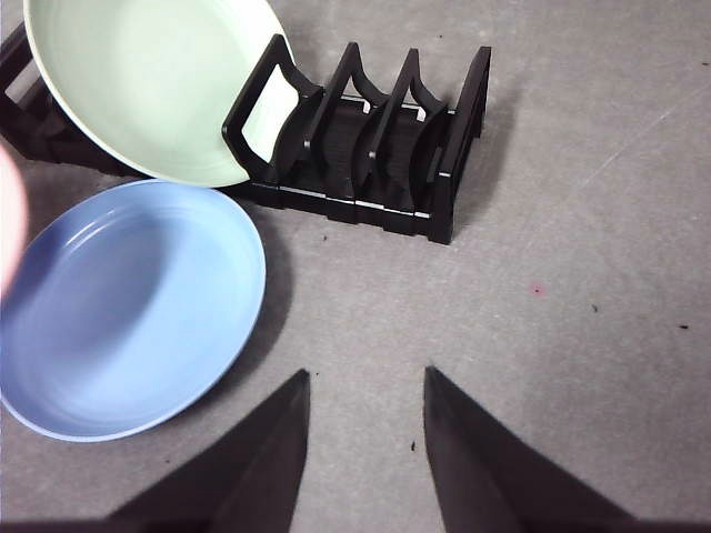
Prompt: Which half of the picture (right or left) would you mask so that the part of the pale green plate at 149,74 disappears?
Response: Left.

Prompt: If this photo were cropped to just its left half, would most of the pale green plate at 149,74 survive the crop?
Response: Yes.

